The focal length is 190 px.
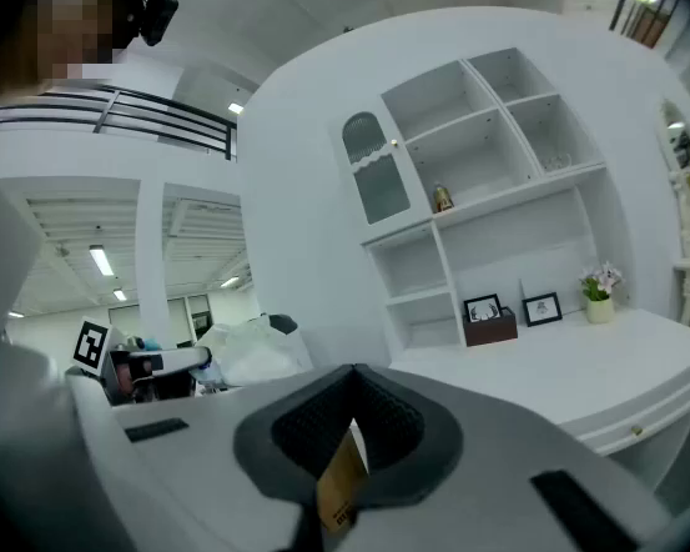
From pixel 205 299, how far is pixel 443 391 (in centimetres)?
759.8

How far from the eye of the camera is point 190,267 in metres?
3.867

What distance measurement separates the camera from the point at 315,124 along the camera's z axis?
3.834ft

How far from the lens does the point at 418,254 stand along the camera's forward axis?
2.814 ft

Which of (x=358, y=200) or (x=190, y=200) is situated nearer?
(x=358, y=200)

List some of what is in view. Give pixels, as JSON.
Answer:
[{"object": "small tan slip", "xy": [341, 480]}]

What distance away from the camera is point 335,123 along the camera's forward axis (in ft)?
2.555

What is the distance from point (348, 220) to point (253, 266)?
3.712ft

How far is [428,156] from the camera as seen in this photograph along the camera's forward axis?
0.710 meters

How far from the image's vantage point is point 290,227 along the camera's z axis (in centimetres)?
137.4

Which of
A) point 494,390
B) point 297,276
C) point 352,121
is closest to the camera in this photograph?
point 494,390

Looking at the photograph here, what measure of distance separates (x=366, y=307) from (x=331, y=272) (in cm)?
31.2

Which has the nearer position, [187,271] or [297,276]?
[297,276]

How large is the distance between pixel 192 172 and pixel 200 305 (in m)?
5.797

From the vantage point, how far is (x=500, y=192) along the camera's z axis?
464 millimetres

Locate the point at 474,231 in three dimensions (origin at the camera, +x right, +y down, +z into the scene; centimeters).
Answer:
(57.3, -19.8, 71.6)

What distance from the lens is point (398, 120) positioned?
795 millimetres

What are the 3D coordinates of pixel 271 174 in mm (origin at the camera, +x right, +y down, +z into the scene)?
(-652, -885, 1487)
